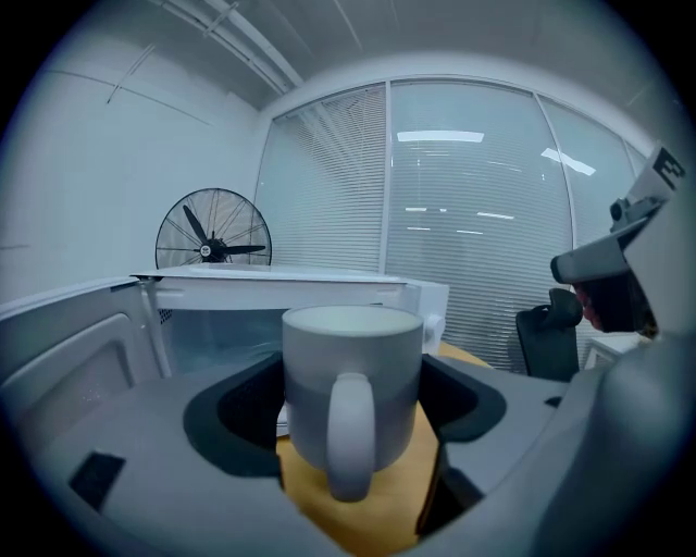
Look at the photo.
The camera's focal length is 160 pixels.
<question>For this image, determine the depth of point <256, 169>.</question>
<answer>116.2 centimeters.</answer>
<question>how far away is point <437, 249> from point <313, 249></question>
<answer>69.7 centimeters.</answer>
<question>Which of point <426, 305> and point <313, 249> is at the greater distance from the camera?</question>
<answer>Point <313, 249>.</answer>
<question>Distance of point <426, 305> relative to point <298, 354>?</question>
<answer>23.3 centimeters.</answer>
